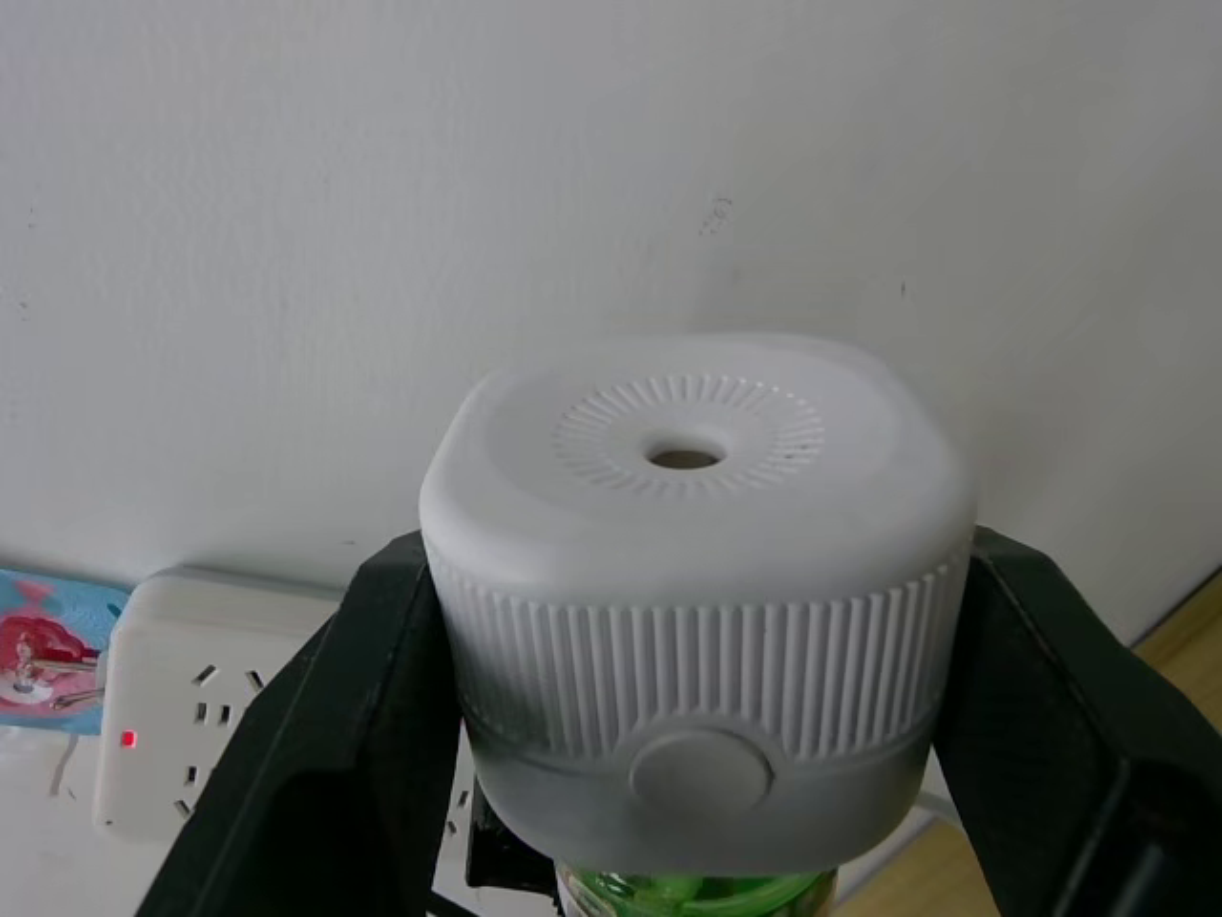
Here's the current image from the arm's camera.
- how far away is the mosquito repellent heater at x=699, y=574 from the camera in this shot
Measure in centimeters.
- 6.2 cm.
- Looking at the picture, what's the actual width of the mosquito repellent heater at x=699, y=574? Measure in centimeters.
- 5.0 cm.
